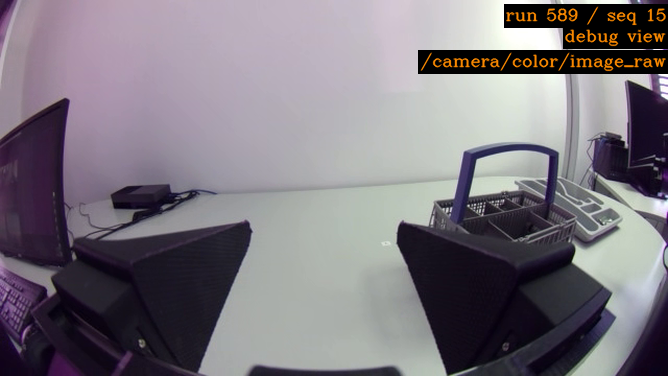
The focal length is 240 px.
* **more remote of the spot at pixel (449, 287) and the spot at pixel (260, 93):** spot at pixel (260, 93)
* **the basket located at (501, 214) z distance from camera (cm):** 26.8
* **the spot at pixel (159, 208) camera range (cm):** 62.6
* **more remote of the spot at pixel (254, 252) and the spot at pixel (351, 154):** spot at pixel (351, 154)
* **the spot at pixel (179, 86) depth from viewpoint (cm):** 70.2
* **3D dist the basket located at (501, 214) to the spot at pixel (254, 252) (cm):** 43.6
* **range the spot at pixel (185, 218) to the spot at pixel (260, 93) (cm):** 45.7
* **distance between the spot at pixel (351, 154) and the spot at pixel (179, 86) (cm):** 67.1
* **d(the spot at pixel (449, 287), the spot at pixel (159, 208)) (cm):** 81.0
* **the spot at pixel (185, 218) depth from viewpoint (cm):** 57.7
